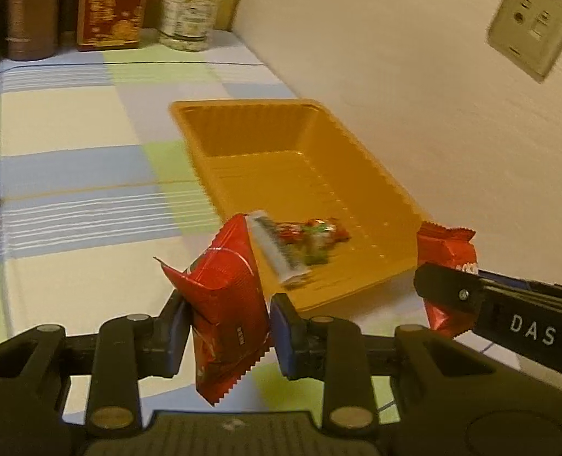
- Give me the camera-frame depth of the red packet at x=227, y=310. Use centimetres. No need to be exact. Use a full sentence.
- Measured from the camera, the red packet at x=227, y=310 is 14cm away.
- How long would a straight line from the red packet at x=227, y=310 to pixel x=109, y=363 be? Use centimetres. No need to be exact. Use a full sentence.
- The direct distance between the red packet at x=227, y=310 and pixel x=109, y=363 works out to 6cm.
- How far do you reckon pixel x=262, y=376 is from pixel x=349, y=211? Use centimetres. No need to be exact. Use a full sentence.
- The vector from pixel x=262, y=376 to pixel x=349, y=211 has a length of 24cm.
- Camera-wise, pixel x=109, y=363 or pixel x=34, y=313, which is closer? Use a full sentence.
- Of pixel x=109, y=363 and pixel x=34, y=313, the shallower in depth is pixel x=109, y=363.
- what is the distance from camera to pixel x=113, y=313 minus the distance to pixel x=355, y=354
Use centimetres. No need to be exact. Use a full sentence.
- The camera's distance to pixel x=113, y=313 is greater than its distance to pixel x=355, y=354 by 22cm.
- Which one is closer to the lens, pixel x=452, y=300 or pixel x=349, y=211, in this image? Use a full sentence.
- Of pixel x=452, y=300 and pixel x=349, y=211, nearest the camera position is pixel x=452, y=300.
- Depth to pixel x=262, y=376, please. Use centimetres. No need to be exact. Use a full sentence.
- The depth of pixel x=262, y=376 is 31cm.
